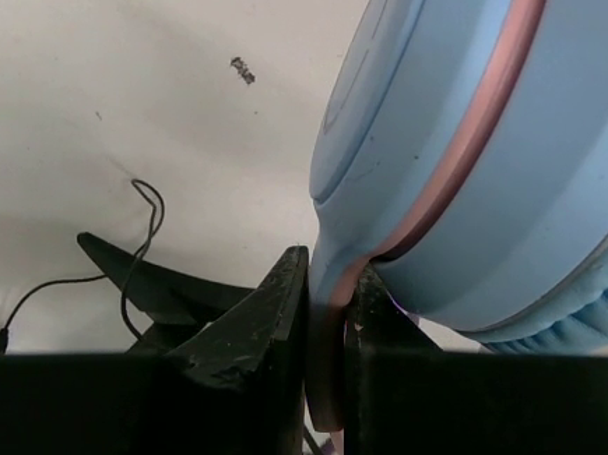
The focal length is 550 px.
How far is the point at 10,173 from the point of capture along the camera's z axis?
0.387 metres

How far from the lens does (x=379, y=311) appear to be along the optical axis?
10.0cm

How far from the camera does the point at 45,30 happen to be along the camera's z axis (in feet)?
1.245

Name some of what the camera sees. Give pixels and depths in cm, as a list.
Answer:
- light-blue ear cup [562,101]: 7.5 cm

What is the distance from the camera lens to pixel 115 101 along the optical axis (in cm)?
41.9

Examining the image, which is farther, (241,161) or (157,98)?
(241,161)

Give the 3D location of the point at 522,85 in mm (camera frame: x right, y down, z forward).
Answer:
(32, -21, 78)

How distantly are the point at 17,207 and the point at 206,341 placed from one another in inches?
14.02

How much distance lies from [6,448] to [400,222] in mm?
70

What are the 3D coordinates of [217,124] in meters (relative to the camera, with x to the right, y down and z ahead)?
(-0.074, -0.089, 0.477)

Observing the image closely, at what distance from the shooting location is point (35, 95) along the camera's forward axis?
0.385 meters

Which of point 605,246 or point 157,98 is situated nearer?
point 605,246

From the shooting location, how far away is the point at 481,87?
0.079 meters

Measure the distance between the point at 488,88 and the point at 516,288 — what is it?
1.28 inches

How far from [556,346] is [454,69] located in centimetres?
5.3

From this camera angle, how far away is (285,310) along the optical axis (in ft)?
0.333

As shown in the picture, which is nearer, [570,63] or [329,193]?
[570,63]

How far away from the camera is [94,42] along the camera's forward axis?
401 mm
